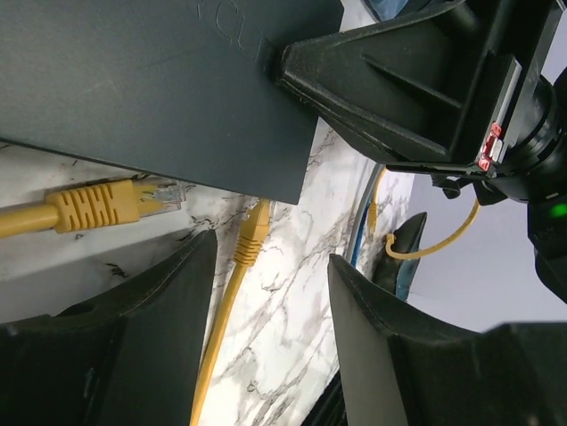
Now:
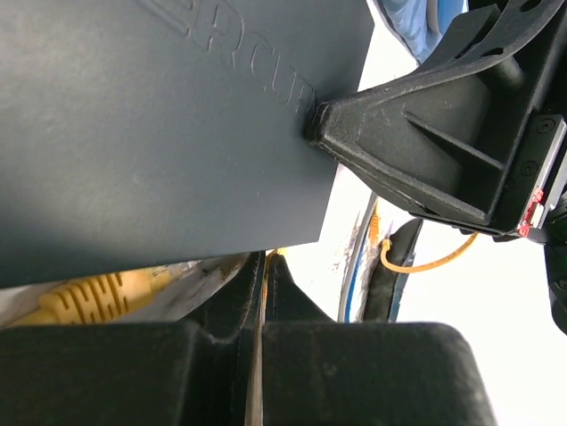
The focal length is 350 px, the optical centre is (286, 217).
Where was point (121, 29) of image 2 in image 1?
out of view
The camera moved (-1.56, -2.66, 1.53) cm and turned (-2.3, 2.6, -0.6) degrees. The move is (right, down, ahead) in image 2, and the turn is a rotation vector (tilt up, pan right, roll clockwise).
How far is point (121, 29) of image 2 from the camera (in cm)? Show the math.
In image 1: out of view, so can't triangulate
Depth by eye ≈ 5.0 cm
